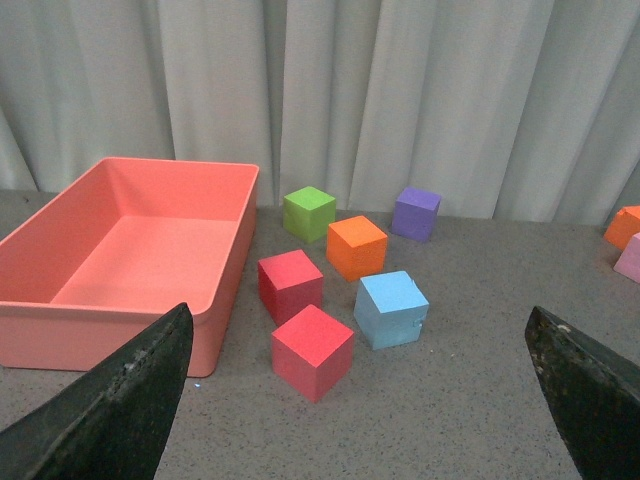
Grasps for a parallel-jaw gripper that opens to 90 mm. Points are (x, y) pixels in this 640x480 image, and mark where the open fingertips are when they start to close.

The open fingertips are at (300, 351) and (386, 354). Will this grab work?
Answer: No

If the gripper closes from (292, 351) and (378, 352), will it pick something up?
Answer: No

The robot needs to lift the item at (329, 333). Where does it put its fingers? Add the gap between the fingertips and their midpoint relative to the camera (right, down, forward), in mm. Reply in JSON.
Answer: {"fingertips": [[268, 352], [356, 355]], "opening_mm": 90, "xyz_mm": [-7, 111, 408]}

